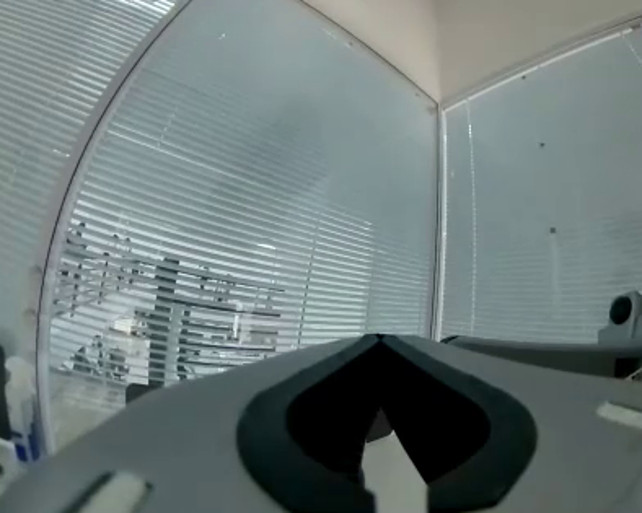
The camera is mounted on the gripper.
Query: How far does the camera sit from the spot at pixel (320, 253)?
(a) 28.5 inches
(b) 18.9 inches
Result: (a)
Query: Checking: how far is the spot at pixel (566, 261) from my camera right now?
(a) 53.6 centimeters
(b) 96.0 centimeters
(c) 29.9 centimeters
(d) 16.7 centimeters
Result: (a)
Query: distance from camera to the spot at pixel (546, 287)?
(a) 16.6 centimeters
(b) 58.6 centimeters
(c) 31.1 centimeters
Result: (b)
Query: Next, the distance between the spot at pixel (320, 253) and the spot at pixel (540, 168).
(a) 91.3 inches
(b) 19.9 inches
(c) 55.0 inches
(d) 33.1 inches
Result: (d)
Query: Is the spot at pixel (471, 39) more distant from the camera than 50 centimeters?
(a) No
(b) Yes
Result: (b)
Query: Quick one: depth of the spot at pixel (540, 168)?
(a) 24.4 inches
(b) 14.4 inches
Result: (a)
